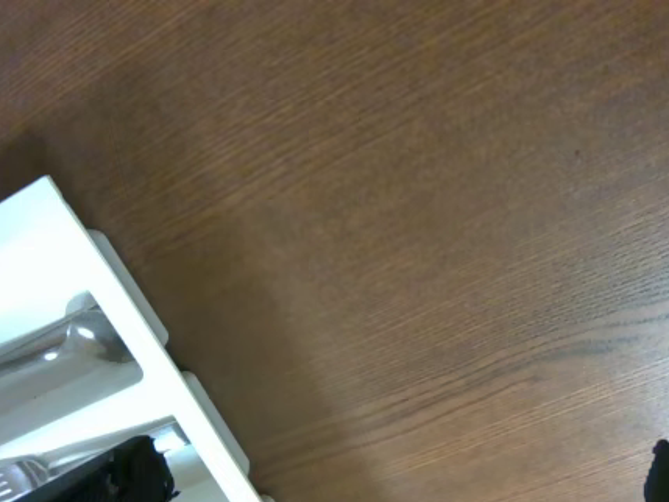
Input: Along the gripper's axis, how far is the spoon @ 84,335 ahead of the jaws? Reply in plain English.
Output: Roughly 0.222m.
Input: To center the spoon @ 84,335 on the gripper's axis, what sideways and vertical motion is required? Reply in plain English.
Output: Move the gripper 0.220m to the left and 0.107m down.
